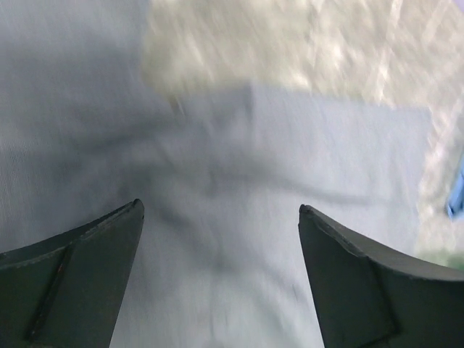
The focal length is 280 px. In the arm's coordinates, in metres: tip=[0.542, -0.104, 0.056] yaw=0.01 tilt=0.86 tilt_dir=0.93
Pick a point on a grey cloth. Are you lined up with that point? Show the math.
Grey cloth: pixel (222, 166)
Where the gripper would land if it went straight down: (188, 192)
Gap right in the picture ≈ 0.024 m
Gap up in the picture ≈ 0.015 m
Picture right, in the arm's axes = (cos(yaw), sin(yaw)) = (cos(0.01), sin(0.01)) = (1.000, 0.010)
Picture up, in the arm's axes = (-sin(yaw), cos(yaw)) = (-0.010, 1.000)
Move = gap right × picture right + gap up × picture up = 0.024 × (1.000, 0.010) + 0.015 × (-0.010, 1.000) = (0.024, 0.015) m
New position = tip + move = (0.542, -0.104) + (0.024, 0.015) = (0.566, -0.089) m
Length of the move = √(0.024² + 0.015²) = 0.028 m
Lined up (within 0.02 m)? 0.028 ≥ 0.02, so no
